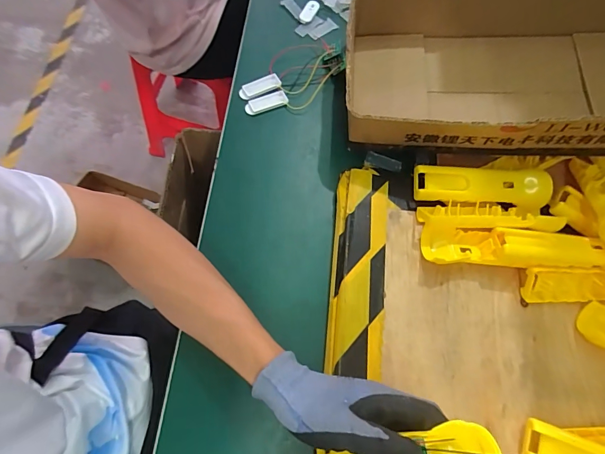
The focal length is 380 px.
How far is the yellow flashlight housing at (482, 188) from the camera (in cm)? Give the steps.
Opposite edges: (413, 185), (552, 191)
True size ≈ 17.0 cm
Apparent size = sqrt((552 - 413)^2 + (191 - 185)^2) = 139 px
Distance from the camera = focal length * true size / apparent size = 380 * 17.0 / 139 = 46.5 cm
